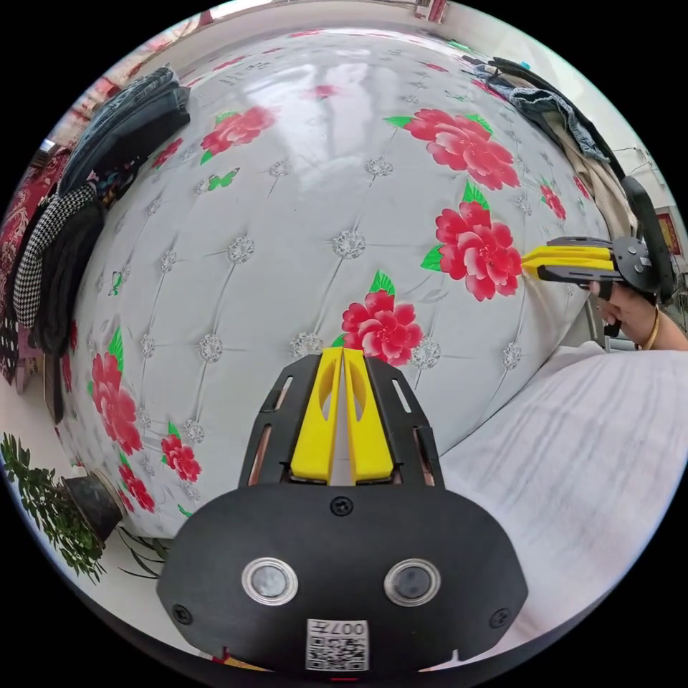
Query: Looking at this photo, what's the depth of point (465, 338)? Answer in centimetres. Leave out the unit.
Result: 21.2
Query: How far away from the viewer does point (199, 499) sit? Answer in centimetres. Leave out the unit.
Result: 22.4
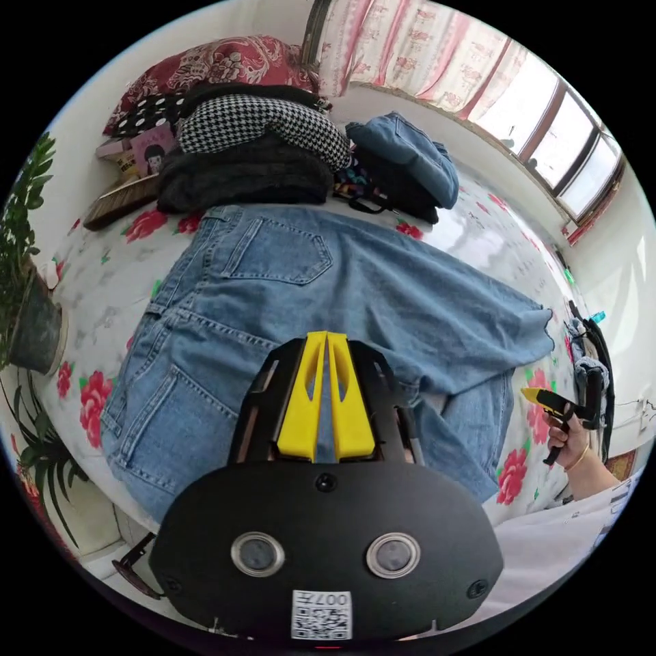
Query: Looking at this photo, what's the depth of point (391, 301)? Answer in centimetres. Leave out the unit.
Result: 33.3
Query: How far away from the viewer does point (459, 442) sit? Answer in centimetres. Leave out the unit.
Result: 25.2
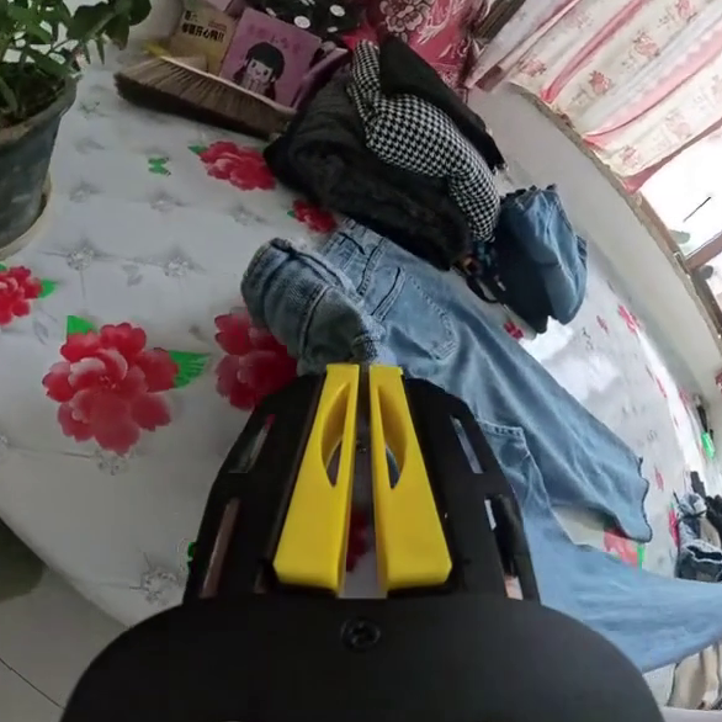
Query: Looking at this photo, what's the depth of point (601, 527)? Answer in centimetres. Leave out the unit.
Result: 59.3
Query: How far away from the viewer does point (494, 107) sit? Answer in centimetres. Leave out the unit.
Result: 149.5
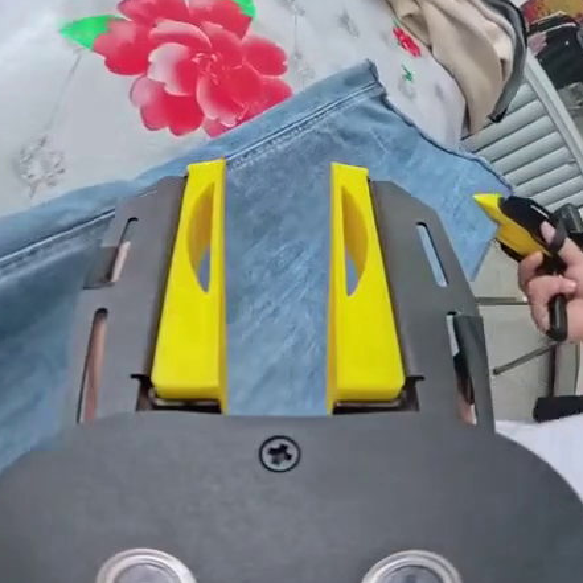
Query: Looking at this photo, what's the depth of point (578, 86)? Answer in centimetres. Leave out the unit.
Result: 257.2
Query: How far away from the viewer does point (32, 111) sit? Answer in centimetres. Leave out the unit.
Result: 20.9
